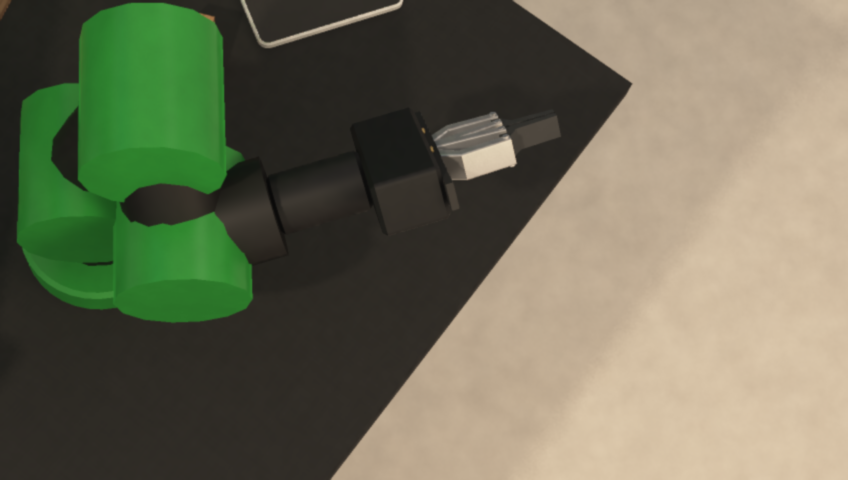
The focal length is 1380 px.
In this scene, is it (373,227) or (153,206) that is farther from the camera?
(373,227)

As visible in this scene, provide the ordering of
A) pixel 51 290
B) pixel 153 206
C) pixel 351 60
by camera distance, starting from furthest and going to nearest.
pixel 351 60
pixel 51 290
pixel 153 206

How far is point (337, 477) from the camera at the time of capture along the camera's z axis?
2061mm

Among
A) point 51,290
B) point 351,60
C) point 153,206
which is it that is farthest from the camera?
point 351,60

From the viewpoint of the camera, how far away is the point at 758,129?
7.739 ft

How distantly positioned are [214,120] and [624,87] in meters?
0.493

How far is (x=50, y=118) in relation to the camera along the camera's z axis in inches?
40.20

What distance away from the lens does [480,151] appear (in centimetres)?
100.1

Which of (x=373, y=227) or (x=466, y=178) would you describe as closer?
(x=466, y=178)

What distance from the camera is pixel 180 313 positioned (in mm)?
1024

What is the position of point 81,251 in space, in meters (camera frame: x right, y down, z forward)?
(-0.262, 0.009, 1.057)

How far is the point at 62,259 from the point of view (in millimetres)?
1070

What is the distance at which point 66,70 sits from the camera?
4.043ft

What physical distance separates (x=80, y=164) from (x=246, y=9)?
0.391 metres

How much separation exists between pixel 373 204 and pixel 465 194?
0.235m

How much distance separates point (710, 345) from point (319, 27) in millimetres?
1148

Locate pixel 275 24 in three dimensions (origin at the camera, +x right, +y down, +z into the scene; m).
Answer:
(-0.136, -0.197, 1.264)

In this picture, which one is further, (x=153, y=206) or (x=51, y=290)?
(x=51, y=290)

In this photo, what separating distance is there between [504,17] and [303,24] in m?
0.191

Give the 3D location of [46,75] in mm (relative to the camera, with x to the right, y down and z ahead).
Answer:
(-336, -146, 1228)

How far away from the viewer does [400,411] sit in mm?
2109

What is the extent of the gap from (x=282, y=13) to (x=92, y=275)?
1.013 ft

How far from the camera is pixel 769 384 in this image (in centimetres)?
219.5
